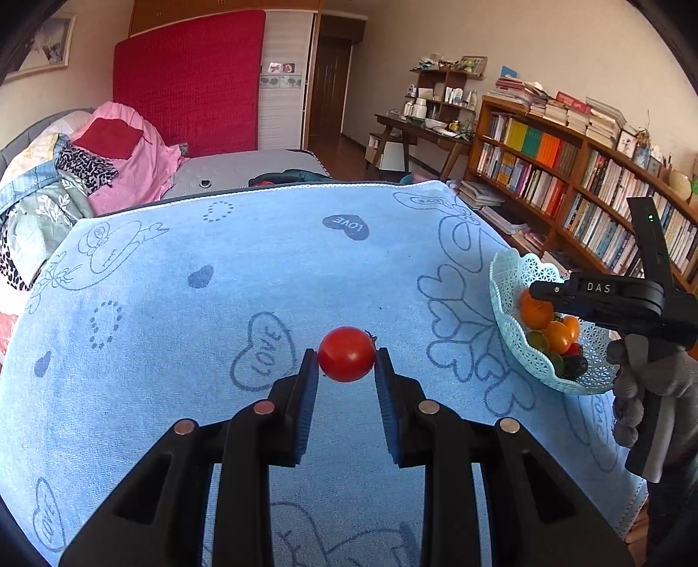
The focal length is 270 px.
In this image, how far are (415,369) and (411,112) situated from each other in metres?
2.402

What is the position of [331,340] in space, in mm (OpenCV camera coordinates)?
(-7, 24, 119)

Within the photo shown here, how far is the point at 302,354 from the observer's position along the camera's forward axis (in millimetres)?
230

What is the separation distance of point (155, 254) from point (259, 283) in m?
0.161

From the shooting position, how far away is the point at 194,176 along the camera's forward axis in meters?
1.441

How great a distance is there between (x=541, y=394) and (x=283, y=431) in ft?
0.888

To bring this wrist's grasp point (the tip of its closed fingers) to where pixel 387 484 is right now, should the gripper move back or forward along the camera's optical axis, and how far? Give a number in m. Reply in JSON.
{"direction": "forward", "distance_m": 0.025}

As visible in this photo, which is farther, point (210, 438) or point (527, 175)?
point (527, 175)

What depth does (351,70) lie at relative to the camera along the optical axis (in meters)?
3.933

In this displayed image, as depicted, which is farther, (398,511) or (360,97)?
(360,97)

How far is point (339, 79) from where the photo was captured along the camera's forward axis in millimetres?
4193

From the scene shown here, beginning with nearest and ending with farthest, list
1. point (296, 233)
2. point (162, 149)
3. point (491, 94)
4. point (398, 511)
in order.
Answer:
point (398, 511) < point (296, 233) < point (491, 94) < point (162, 149)

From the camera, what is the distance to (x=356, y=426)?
0.189 meters

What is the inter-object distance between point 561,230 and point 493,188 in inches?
28.34

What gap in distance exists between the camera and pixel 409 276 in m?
0.324

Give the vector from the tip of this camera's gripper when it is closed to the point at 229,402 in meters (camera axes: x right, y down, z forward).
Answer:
(-0.093, 0.056, 0.055)

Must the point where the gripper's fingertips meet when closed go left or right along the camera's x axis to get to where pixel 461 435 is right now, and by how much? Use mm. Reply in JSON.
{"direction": "right", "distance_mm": 32}

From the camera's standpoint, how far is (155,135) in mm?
1356

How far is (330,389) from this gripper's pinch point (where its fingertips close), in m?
0.093

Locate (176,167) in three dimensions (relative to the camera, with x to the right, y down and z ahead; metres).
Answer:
(-1.242, -0.878, 1.528)

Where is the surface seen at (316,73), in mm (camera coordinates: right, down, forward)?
(-566, -4139, 3941)

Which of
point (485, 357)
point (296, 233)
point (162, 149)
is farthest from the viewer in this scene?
point (162, 149)

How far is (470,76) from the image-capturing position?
154.8 cm

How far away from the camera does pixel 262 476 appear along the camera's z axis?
5.0 centimetres

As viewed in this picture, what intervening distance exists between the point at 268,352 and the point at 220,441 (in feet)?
0.547

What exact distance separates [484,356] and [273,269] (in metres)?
0.251

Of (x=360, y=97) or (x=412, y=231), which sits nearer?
(x=412, y=231)
